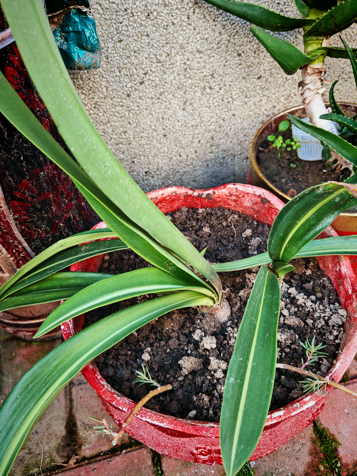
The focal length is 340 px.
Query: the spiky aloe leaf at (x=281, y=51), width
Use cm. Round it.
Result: 3 centimeters
